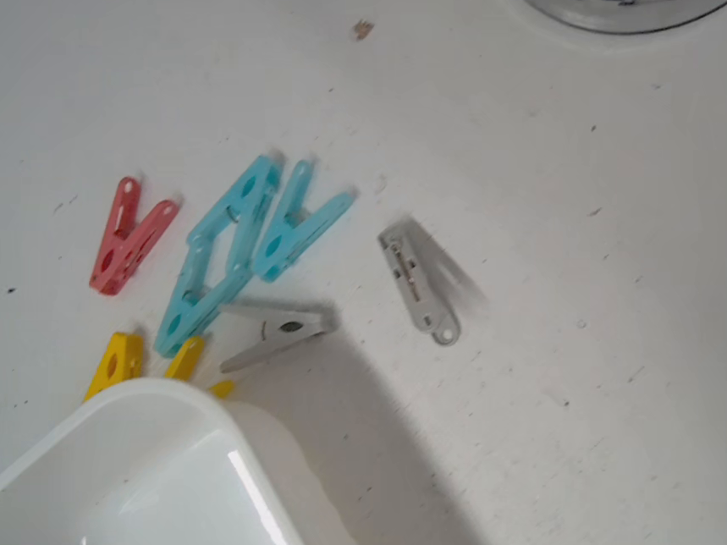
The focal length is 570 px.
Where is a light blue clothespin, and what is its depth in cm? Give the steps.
Location: (240, 209)
Edge pixels: (188, 248), (251, 268)
Apparent size = sqrt((251 - 188)^2 + (268 - 248)^2) = 66 px
Actual size: about 3.4 cm
Depth = focal length * actual size / apparent size = 570 * 3.4 / 66 = 29.4 cm
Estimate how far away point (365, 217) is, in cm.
27.1
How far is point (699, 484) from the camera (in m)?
0.233
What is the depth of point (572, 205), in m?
0.255
